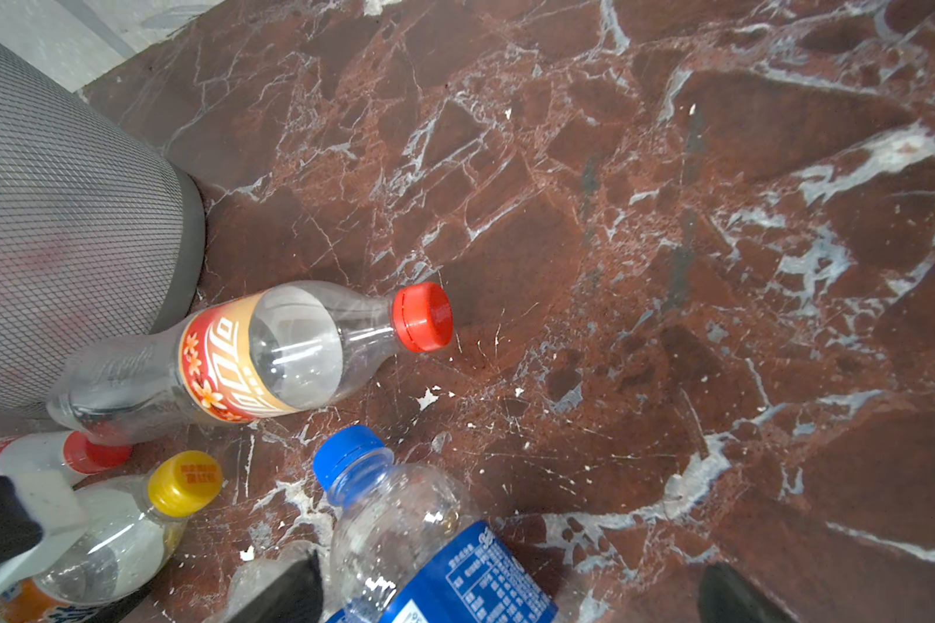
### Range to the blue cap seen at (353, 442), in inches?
6.9 inches

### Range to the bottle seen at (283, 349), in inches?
6.9 inches

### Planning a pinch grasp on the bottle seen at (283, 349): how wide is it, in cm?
5.4 centimetres

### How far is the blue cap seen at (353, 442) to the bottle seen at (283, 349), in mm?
50 millimetres

